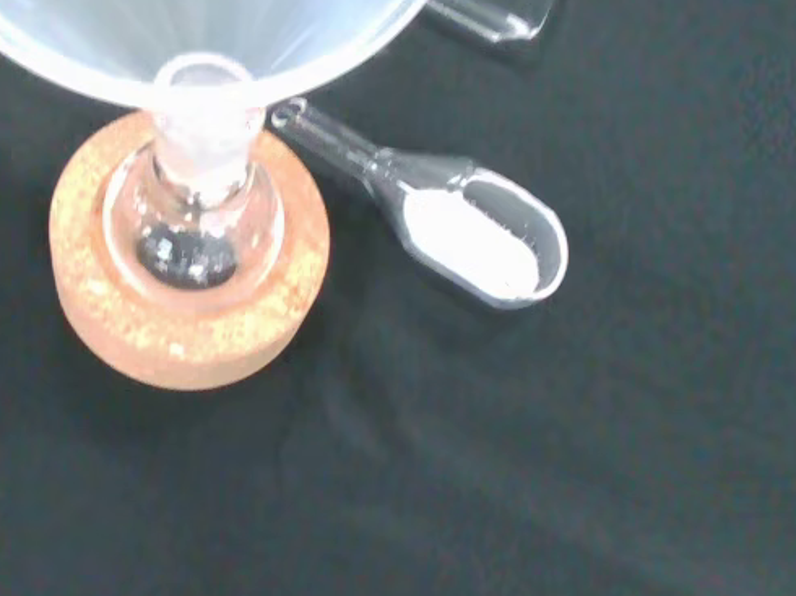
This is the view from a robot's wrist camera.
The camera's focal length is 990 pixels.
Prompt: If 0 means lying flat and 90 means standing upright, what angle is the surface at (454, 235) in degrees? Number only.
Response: 16

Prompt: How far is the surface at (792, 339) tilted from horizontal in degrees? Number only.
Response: 0

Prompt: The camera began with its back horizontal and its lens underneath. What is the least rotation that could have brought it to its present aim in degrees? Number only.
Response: 27

